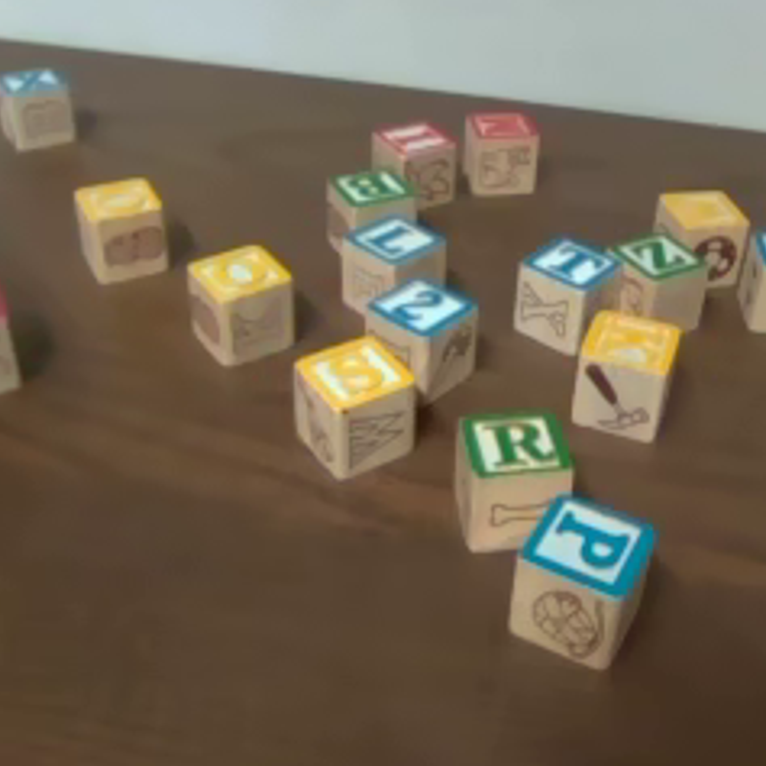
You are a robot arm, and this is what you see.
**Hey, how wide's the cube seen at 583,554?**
I'd put it at 3.2 cm.

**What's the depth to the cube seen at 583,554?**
I'd say 27.9 cm.

